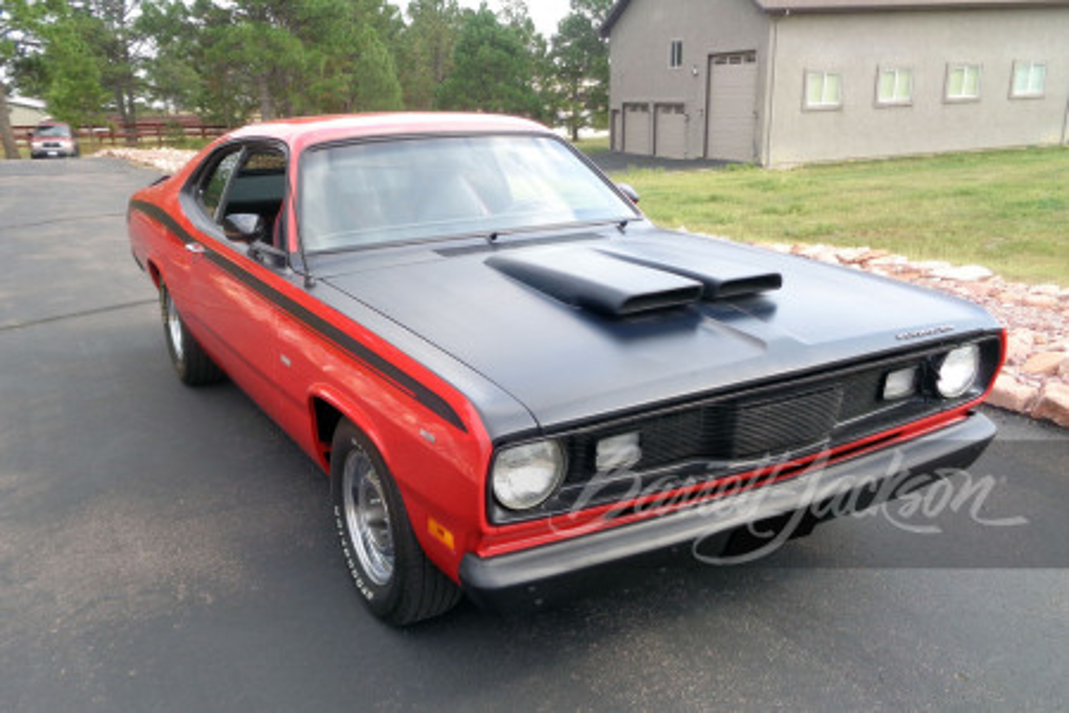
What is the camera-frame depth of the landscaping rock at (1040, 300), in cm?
584.2
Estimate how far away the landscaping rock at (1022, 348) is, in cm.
493.0
